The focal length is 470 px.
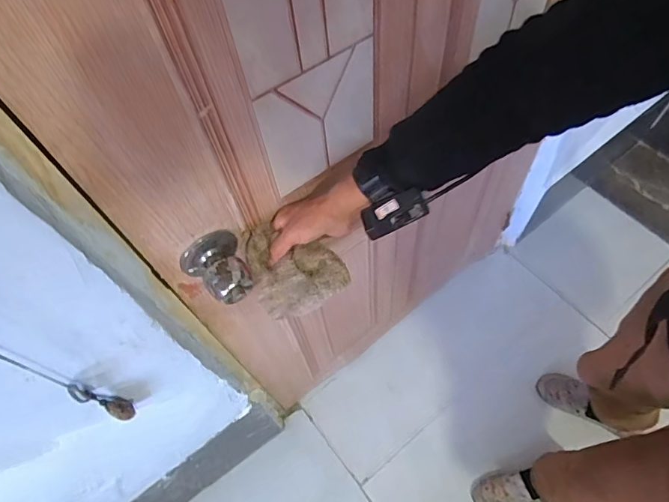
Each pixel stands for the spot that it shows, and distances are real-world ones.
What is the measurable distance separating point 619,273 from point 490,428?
0.63 meters

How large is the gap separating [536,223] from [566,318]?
30.5cm

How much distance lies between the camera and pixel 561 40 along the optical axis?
368 mm

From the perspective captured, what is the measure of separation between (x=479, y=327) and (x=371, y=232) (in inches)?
39.00

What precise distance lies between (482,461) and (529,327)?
0.41m

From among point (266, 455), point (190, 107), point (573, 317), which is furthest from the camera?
point (573, 317)

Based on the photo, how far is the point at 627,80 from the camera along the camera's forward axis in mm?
346

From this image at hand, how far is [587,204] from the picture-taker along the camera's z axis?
1.46 m

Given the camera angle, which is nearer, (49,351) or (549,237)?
(49,351)

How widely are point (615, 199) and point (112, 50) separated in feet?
5.07

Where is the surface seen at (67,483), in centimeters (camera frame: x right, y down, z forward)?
(-39.3, 34.4, 69.8)

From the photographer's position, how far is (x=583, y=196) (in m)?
1.46

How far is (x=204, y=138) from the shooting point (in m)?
0.45

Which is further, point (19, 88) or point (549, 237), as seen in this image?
point (549, 237)

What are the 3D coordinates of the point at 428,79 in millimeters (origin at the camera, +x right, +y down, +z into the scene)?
(122, -223, 601)

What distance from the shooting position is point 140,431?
0.73 m

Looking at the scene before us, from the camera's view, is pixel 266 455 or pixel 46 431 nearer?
pixel 46 431

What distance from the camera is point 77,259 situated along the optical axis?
1.407ft

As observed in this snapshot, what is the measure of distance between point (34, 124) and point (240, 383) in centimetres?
64.5

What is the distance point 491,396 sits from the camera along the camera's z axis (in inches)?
49.79

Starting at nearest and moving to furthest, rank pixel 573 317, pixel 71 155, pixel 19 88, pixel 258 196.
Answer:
pixel 19 88, pixel 71 155, pixel 258 196, pixel 573 317

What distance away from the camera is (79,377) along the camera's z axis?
0.55m

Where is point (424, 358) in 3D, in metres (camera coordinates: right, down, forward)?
(0.260, 0.309, 1.328)
